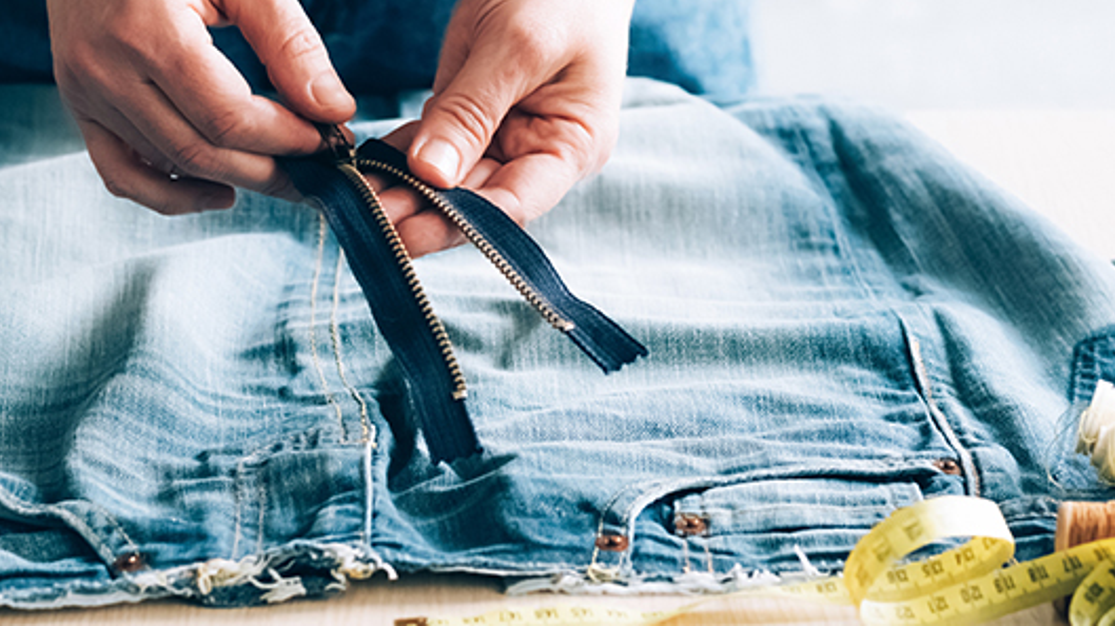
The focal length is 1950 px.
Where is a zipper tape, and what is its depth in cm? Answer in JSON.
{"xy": [414, 302], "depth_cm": 60.8}
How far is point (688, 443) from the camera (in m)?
0.62
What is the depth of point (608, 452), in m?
0.61
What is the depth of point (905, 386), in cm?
64.9
